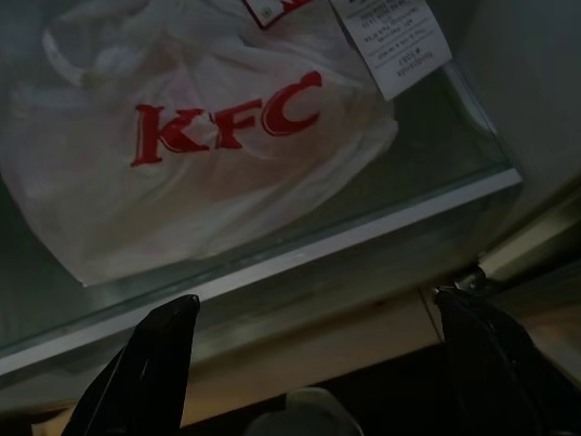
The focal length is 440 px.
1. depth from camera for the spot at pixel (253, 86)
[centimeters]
25 centimeters
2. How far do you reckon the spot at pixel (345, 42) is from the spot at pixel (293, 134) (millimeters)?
63 millimeters
